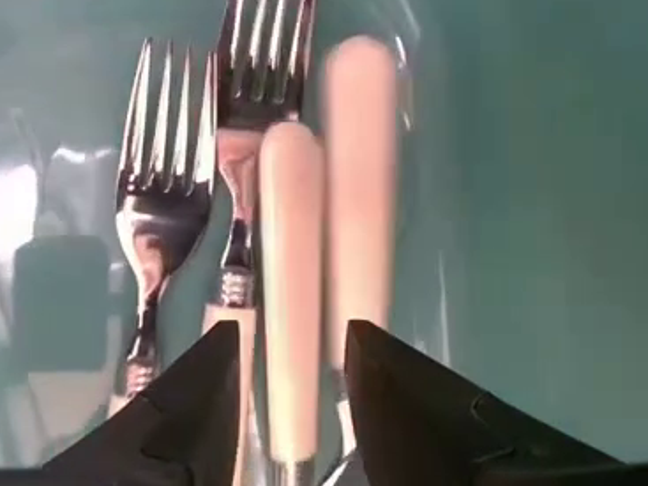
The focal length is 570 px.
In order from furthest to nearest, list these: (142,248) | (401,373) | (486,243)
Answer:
(486,243)
(142,248)
(401,373)

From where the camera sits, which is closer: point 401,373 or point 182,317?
point 401,373

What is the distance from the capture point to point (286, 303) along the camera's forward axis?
5.41 inches

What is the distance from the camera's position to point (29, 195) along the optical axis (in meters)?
0.138

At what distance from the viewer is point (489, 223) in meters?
0.163

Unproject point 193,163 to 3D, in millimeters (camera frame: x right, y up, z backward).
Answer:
(-32, 19, -138)

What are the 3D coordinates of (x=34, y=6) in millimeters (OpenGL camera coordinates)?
(-71, 59, -134)

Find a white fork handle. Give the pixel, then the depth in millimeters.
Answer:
[290, 241], 136 millimeters

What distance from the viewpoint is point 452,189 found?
0.159 meters

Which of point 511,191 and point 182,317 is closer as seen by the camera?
point 182,317

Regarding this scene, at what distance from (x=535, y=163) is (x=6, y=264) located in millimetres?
144

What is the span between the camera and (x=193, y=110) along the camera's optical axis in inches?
5.49

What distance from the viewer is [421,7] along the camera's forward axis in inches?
6.19

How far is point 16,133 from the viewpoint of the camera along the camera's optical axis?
13.6cm

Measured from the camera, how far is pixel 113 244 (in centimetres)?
14.3

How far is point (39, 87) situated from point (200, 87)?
0.040m

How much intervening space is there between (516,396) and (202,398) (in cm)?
12.1

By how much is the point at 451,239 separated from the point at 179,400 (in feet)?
0.344
